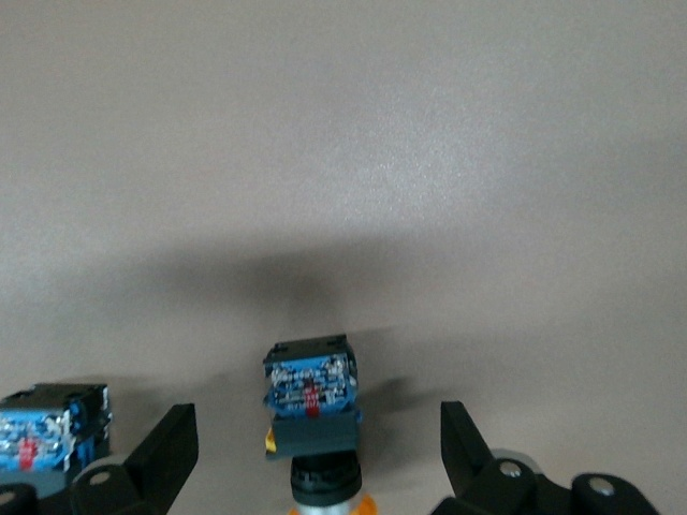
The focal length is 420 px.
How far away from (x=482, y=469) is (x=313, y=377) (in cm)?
7.4

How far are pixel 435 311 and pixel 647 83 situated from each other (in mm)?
132

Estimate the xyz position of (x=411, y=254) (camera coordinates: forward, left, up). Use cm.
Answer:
(18.2, -2.9, 0.2)

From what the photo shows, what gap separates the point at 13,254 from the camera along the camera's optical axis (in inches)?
7.10

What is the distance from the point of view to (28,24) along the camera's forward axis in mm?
171

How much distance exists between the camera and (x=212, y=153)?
17.7 cm

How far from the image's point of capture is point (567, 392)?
188mm

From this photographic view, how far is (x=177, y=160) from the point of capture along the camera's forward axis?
17.7cm

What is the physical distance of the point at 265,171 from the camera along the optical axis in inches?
7.00

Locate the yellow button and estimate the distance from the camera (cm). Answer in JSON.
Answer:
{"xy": [271, 441], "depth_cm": 16.8}

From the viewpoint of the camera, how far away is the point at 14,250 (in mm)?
180

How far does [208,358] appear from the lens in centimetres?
18.6

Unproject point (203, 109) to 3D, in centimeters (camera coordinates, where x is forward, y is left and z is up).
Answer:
(17.5, 6.0, 6.3)

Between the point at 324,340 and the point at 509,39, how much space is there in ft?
0.491

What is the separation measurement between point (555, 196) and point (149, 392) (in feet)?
0.657
